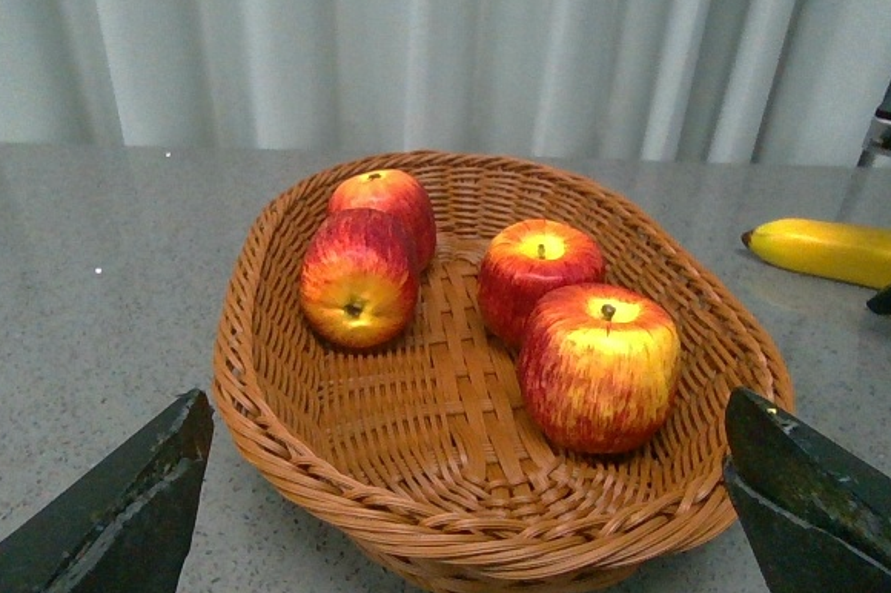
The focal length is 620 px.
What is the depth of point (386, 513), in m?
0.184
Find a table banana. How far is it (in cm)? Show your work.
Pixel: (827, 249)
Opposite edges: (817, 275), (823, 220)
Apparent span = sqrt((823 - 817)^2 + (275 - 220)^2) = 55 px
Physical span: about 4.1 cm
Distance = focal length * physical span / apparent span = 620 * 4.1 / 55 = 46.2 cm
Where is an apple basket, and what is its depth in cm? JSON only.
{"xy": [375, 498], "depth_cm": 18.7}
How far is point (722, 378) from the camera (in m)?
0.262
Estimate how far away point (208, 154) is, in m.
0.663
